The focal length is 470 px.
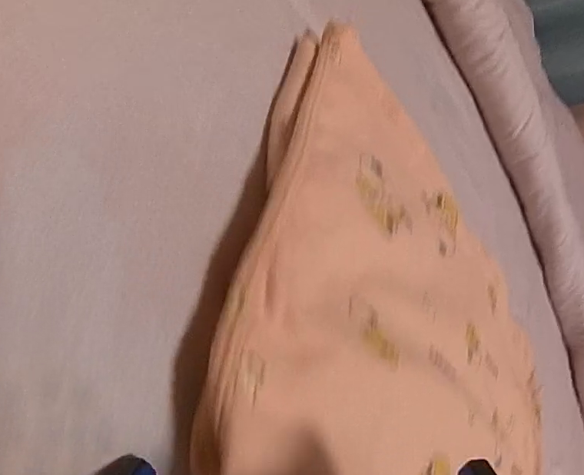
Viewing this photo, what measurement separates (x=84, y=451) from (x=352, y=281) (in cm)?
12.1

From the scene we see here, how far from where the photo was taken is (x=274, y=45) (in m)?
0.222

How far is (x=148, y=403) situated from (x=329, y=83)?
0.547 ft

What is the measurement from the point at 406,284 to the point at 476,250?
0.433 feet

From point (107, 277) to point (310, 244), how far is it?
0.252ft

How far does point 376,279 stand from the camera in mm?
202

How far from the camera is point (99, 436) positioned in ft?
0.346

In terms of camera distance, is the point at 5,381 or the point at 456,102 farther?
the point at 456,102

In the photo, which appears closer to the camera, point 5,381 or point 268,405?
point 5,381

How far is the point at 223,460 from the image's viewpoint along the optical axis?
0.385 feet

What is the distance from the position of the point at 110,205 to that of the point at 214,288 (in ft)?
0.145

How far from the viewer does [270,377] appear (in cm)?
13.9

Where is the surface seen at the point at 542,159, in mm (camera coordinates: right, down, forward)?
(316, -115, 543)

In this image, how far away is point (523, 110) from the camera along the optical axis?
0.512m

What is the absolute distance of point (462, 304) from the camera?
0.907 feet

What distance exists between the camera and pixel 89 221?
12.3 centimetres

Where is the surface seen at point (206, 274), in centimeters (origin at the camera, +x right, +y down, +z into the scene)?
(-2.8, 1.2, 15.2)

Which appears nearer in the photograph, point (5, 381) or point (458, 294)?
point (5, 381)

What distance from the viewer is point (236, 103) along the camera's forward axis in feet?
0.615

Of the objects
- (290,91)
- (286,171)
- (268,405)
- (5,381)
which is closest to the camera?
(5,381)

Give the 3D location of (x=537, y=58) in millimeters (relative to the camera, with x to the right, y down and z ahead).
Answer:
(519, -421, 888)

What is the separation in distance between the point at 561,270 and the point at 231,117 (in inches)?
25.08

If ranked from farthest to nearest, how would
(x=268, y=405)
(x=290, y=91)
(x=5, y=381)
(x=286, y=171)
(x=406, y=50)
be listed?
1. (x=406, y=50)
2. (x=290, y=91)
3. (x=286, y=171)
4. (x=268, y=405)
5. (x=5, y=381)
